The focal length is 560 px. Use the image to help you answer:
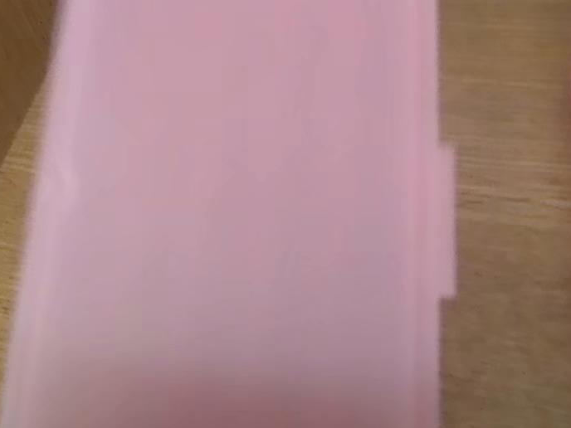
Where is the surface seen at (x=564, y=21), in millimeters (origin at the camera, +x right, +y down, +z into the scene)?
(84, -55, 194)

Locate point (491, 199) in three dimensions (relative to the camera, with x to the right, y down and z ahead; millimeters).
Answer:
(52, -3, 159)

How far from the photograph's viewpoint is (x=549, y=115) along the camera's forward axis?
0.174m

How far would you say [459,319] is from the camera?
5.56 inches

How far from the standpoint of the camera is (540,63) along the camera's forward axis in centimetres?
18.5

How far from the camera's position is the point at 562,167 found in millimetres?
163

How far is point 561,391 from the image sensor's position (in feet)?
0.432

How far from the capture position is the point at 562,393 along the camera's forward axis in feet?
0.431

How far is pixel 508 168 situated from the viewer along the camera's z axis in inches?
6.47

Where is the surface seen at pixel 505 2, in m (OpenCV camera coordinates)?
(0.069, -0.064, 0.201)

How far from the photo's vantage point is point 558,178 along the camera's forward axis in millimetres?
162

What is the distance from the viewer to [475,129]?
0.172 meters
